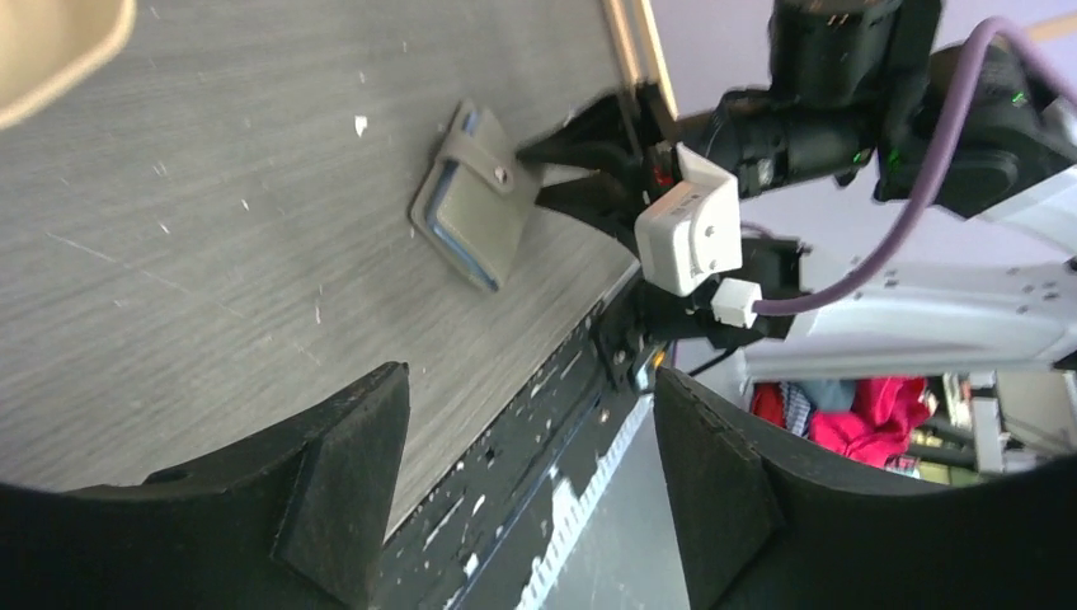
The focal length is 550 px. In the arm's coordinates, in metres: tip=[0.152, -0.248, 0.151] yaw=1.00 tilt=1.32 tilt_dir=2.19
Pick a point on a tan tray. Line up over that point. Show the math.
Tan tray: at (61, 34)
Spot straight below the gripper: (256, 398)
Offset right in the picture: about -0.088 m
Offset up in the picture: about 0.107 m
Picture right, in the arm's axes = (cos(yaw), sin(yaw)) = (cos(1.00), sin(1.00)) = (0.540, 0.841)
Picture up, in the arm's axes = (-sin(yaw), cos(yaw)) = (-0.841, 0.540)
Move = offset right * picture right + offset up * picture up = -0.088 * (0.540, 0.841) + 0.107 * (-0.841, 0.540) = (-0.138, -0.016) m
Goal = tip + move = (0.152, -0.248) + (-0.138, -0.016) = (0.014, -0.264) m
Length of the move = sqrt((-0.138)^2 + (-0.016)^2) = 0.139 m
Lined up before moving (within 0.02 m)? 0.139 >= 0.02, so no
